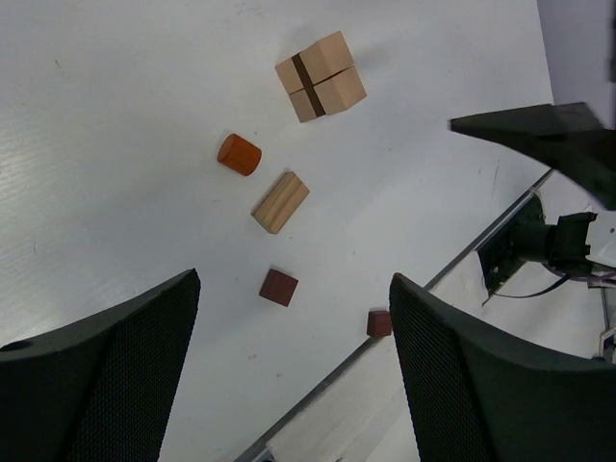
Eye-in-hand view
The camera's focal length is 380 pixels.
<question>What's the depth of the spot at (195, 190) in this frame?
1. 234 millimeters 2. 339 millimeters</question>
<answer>2</answer>
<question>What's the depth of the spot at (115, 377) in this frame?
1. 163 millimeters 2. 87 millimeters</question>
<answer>2</answer>
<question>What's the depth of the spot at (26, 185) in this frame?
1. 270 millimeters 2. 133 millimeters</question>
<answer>1</answer>
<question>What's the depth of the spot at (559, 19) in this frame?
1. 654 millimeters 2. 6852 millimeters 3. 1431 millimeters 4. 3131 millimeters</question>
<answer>1</answer>
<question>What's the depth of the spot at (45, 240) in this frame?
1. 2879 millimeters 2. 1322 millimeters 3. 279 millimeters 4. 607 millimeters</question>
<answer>3</answer>
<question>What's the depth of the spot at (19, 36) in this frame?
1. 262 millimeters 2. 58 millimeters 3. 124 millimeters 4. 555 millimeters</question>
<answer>1</answer>
